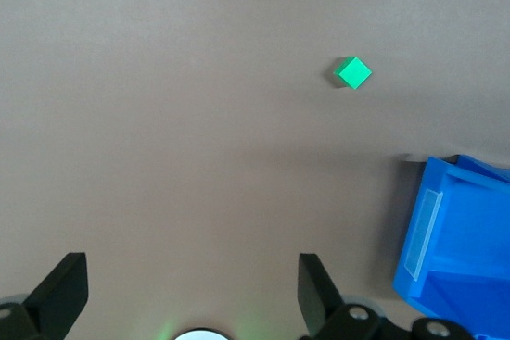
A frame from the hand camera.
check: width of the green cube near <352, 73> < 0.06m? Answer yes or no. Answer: Yes.
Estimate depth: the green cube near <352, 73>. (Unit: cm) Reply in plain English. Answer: The camera is separated from the green cube near <352, 73> by 52.8cm.
